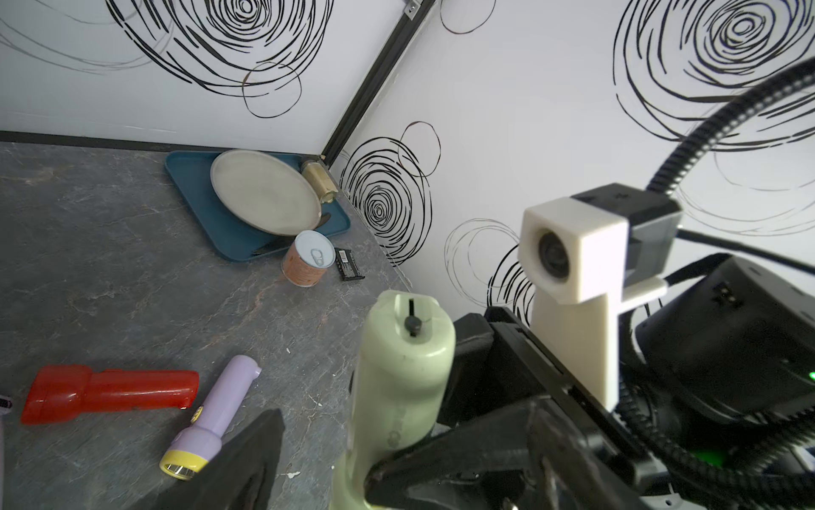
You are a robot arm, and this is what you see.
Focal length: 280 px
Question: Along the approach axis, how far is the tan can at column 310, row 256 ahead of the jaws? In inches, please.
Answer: 14.7 inches

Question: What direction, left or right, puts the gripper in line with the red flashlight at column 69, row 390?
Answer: left

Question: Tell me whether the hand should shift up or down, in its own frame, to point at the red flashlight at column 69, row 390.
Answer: down

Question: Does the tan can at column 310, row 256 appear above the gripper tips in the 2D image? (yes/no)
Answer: yes

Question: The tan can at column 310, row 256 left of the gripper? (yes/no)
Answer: yes

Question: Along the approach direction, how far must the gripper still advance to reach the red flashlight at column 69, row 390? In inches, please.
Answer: 4.5 inches

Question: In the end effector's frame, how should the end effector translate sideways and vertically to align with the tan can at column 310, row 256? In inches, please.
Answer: 6.3 inches left; 5.1 inches down

